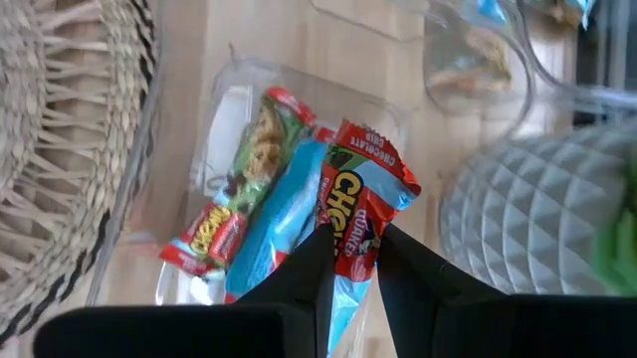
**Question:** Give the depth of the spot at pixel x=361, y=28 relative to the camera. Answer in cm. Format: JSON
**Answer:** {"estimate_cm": 24.9}

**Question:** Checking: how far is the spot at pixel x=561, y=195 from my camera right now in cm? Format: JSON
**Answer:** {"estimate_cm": 16.0}

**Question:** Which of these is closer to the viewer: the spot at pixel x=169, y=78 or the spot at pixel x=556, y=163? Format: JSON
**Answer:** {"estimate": "spot at pixel x=556, y=163"}

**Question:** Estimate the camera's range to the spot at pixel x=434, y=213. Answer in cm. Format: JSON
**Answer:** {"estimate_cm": 26.2}

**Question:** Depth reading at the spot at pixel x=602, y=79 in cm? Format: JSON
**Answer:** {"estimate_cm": 29.9}

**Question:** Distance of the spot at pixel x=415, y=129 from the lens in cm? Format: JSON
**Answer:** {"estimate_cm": 25.9}

